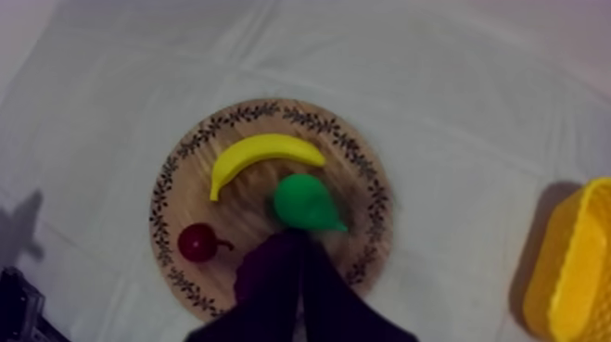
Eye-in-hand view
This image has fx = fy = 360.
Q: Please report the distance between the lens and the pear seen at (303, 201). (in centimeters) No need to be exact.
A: around 38 centimeters
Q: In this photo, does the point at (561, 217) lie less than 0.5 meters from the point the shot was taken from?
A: yes
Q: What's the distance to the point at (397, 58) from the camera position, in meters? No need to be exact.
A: around 0.45 meters
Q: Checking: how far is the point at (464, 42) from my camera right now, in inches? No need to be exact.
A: around 18 inches
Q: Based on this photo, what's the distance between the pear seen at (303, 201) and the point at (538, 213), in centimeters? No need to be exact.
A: around 30 centimeters
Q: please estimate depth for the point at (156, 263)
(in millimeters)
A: around 427 millimeters
